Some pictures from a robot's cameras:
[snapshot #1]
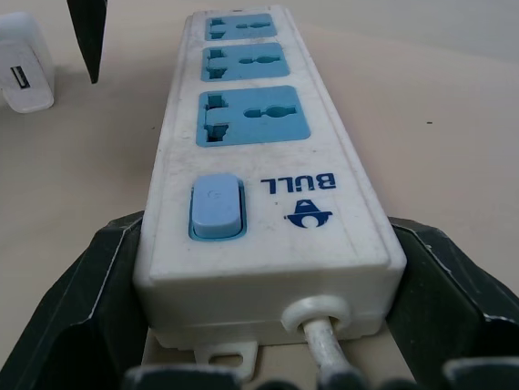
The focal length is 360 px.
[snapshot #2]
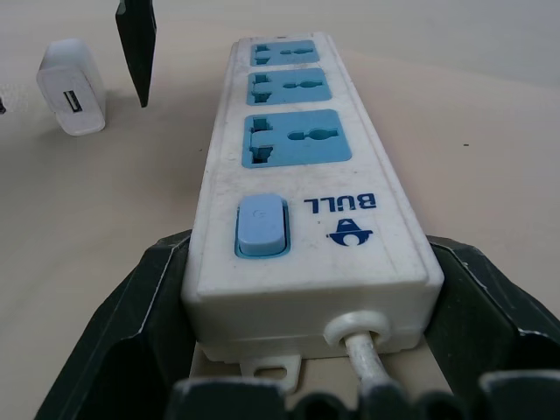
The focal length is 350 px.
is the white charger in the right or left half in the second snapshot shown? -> left
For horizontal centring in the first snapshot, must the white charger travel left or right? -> right
